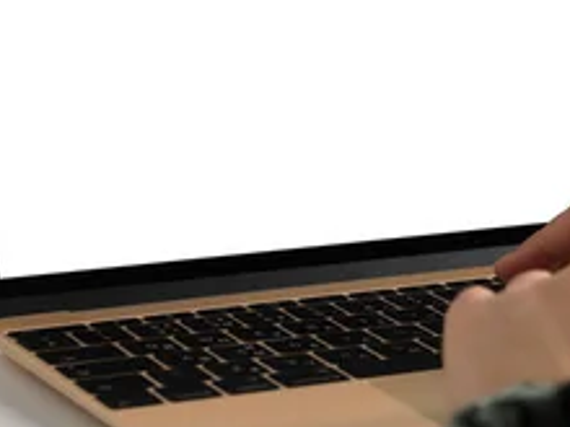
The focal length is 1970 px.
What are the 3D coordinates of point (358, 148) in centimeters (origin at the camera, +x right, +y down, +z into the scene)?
(4, -3, 101)

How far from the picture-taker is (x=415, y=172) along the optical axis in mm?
1019

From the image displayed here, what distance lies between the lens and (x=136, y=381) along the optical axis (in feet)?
2.66

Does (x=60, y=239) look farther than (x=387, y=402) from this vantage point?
Yes

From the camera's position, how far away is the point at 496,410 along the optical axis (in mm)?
505

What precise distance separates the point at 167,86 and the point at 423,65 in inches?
5.8

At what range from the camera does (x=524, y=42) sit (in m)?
1.07

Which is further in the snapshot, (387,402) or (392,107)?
(392,107)

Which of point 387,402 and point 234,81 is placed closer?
point 387,402

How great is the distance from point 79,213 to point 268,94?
13 centimetres

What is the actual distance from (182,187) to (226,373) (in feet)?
0.58

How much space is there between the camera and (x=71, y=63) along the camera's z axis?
0.96m

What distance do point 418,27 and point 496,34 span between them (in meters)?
0.05

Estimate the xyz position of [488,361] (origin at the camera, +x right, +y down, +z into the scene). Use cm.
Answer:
(7, 5, 69)

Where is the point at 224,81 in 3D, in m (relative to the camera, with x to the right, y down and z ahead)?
(-0.03, -0.07, 0.99)

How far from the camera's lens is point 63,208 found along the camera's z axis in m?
0.94

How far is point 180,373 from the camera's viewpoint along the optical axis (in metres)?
0.81

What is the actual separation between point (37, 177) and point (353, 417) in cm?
25

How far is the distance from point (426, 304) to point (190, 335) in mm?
117

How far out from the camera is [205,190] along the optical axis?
973 millimetres

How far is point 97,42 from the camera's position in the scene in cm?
97
